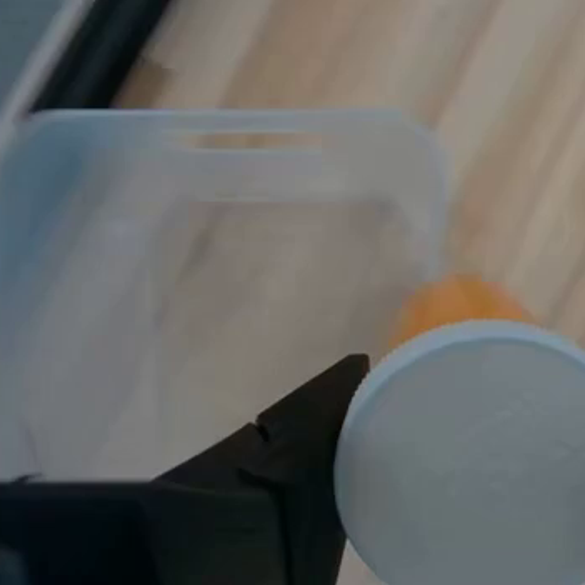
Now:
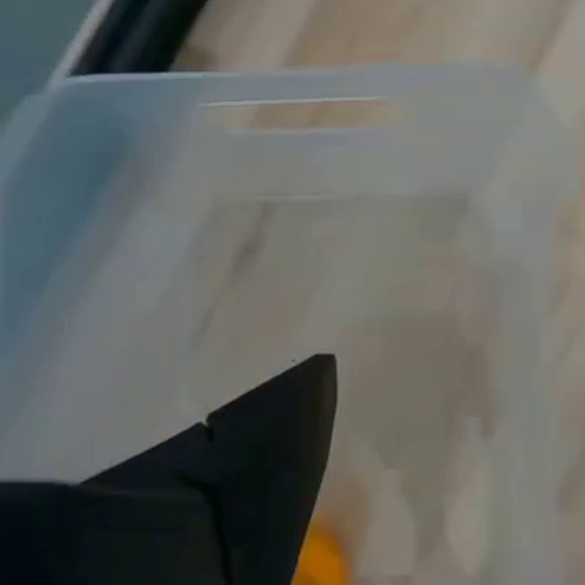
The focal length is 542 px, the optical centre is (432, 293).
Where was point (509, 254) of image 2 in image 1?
[426, 249]
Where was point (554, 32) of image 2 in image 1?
[468, 58]
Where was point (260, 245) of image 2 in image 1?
[212, 239]
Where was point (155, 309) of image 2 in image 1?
[120, 293]
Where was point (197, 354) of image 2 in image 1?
[158, 332]
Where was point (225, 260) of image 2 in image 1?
[182, 252]
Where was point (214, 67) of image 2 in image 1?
[169, 80]
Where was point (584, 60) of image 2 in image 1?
[493, 83]
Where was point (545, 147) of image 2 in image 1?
[459, 158]
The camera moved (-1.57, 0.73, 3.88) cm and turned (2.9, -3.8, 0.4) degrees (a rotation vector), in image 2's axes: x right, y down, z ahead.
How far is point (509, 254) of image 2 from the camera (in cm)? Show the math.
Match in image 1: (426, 249)
Lens distortion: small
Without the rotation = (426, 249) rotated by (-2.9, 3.8, -0.4) degrees = (462, 276)
Shift in x = 462 − 509 = -47 px
Pixels from centre = 462 − 432 = 30 px
Depth = (focal length × move right − pixels from centre × move ahead) ÷ shift = (542 × (-1.57) − 30 × 3.88) ÷ (-47) = (-850.94 − 116.4) ÷ (-47) = -967.34 ÷ (-47) = 20.6 cm
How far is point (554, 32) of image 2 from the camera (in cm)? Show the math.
Match in image 1: (468, 58)
Lens distortion: small
Without the rotation = (468, 58) rotated by (-2.9, 3.8, -0.4) degrees = (502, 88)
Shift in y = 88 − 32 = 56 px
Pixels from centre = 88 − 293 = -205 px
Depth = (focal length × move down − pixels from centre × move ahead) ÷ shift = (542 × 0.73 − (-205) × 3.88) ÷ 56 = (395.66 − (-795.4)) ÷ 56 = 1191.06 ÷ 56 = 21.3 cm
